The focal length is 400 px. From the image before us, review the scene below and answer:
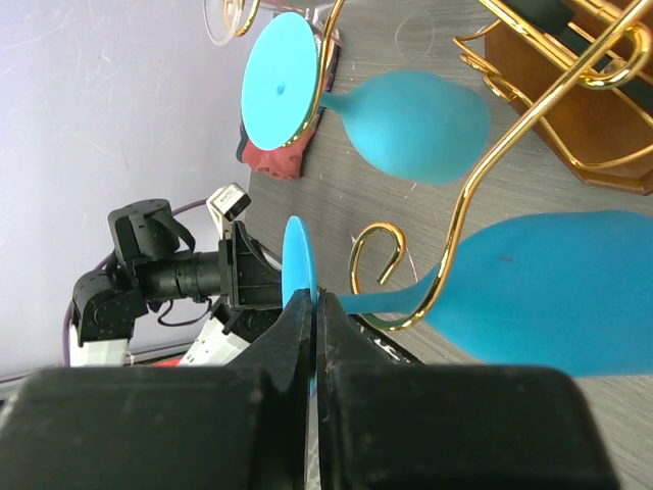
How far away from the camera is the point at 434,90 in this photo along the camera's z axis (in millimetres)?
278

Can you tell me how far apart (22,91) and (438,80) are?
62.7cm

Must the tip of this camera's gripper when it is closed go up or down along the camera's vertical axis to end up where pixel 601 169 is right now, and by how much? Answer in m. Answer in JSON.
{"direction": "up", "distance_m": 0.083}

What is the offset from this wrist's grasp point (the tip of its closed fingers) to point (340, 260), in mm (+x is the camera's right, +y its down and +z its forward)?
(31, -1, 457)

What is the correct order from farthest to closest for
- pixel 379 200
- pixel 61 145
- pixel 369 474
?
pixel 61 145 > pixel 379 200 > pixel 369 474

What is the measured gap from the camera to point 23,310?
0.717 meters

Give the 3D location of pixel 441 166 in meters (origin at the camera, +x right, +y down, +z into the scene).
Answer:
(0.088, -0.060, 0.292)

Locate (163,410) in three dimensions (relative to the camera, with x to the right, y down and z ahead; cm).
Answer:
(-1.3, 1.3, 3.2)

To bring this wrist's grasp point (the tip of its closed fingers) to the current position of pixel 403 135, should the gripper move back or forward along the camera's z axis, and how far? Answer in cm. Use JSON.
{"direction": "forward", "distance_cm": 12.4}

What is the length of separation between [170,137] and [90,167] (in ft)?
0.490

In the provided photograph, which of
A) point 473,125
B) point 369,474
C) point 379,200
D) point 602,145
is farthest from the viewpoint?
point 379,200

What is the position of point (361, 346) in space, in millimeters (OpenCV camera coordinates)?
(9, 22, 90)

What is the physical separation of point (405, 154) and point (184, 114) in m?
0.592

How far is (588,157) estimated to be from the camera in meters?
0.332

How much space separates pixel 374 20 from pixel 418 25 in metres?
0.078

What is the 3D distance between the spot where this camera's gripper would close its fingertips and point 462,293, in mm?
61

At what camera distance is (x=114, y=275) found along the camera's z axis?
46.3 centimetres

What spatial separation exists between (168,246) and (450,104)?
1.129ft

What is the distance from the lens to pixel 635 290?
0.517 feet

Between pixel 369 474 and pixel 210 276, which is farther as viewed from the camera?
pixel 210 276

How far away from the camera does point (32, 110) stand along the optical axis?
0.612 m

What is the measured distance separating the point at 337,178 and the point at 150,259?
0.287 metres

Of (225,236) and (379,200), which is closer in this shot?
(225,236)

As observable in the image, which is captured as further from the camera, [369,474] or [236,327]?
[236,327]

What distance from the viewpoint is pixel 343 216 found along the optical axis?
59.6cm

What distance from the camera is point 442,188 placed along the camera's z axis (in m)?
0.461

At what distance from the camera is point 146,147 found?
2.396 ft
